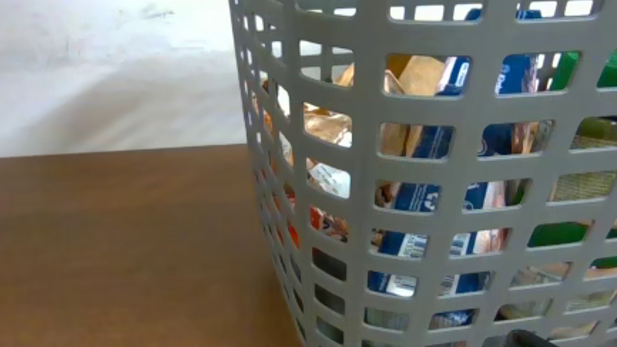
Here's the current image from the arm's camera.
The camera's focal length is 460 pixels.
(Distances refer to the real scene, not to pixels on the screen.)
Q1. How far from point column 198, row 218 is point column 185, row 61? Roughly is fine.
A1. That's roughly 9 inches.

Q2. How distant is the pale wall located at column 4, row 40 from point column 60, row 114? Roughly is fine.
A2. 4 inches or so.

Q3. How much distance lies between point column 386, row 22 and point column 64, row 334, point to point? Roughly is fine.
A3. Approximately 12 inches.

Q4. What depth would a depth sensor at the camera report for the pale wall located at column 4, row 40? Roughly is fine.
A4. Roughly 20 inches from the viewpoint.

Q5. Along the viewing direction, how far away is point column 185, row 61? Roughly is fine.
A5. It's about 22 inches away.

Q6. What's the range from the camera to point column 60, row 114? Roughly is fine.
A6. The camera is 22 inches from point column 60, row 114.

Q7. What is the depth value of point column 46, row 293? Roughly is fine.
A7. It's roughly 14 inches from the lens.

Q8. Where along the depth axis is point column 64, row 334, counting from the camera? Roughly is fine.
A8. Close to 12 inches.

